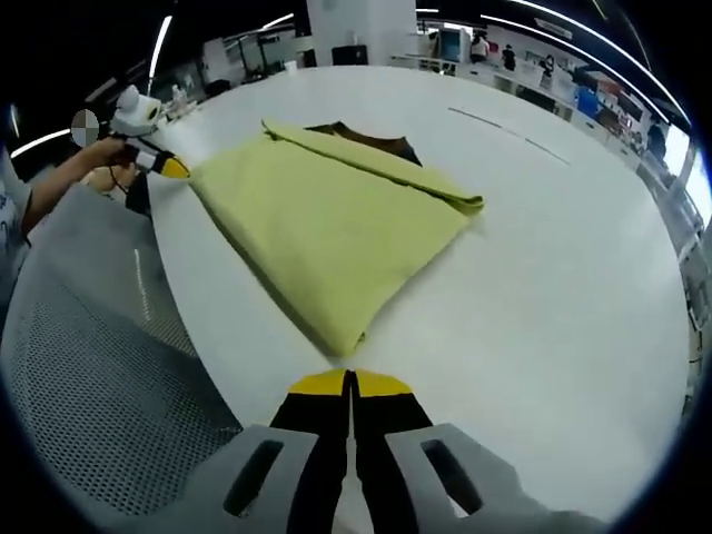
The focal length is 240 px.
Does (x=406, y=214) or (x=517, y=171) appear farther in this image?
(x=517, y=171)

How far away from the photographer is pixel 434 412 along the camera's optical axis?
109 millimetres

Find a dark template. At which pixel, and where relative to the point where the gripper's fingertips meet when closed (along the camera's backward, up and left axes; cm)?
(367, 141), offset (-14.1, 21.6, -0.9)

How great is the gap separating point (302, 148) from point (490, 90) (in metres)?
0.829

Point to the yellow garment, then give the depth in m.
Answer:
(334, 234), 0.188 m

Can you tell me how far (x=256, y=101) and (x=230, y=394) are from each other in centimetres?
84.0

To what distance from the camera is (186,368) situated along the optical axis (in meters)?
0.133

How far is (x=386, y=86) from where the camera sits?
1.749 feet

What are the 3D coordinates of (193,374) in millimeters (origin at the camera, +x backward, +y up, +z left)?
(-130, -77, 115)

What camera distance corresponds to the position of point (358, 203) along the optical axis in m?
0.209

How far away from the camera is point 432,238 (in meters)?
0.171

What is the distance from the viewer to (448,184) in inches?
7.74

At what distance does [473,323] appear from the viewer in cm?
13.8

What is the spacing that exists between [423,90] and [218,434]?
0.768 metres

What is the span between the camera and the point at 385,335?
0.462 ft

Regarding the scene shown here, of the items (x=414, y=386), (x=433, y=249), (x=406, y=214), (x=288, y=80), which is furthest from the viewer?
(x=288, y=80)

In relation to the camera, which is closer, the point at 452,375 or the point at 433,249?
the point at 452,375

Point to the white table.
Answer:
(556,289)

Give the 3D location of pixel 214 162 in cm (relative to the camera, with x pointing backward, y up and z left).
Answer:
(-32.0, 17.7, 23.1)

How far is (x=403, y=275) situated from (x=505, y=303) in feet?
0.261
